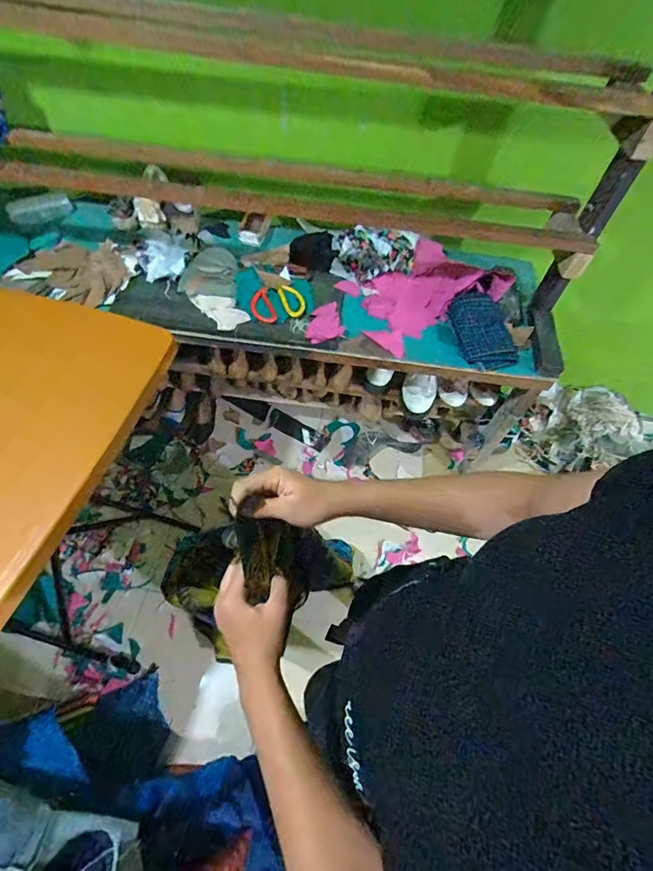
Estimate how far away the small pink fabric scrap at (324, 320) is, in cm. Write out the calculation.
Opposite edges: (305, 336), (343, 325)
True size ≈ 9.4 cm
Size in pixels = √((343 − 305)² + (336 − 325)²) = 40 px
Focal length ≈ 420 px
Depth = focal length × true size / size in pixels = 420 × 9.4 / 40 = 98.7 cm
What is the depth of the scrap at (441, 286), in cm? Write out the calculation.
Opposite edges: (380, 346), (507, 272)
True size ≈ 36.5 cm
Size in pixels = √((507 − 380)² + (346 − 272)²) = 147 px
Depth = focal length × true size / size in pixels = 420 × 36.5 / 147 = 104.3 cm
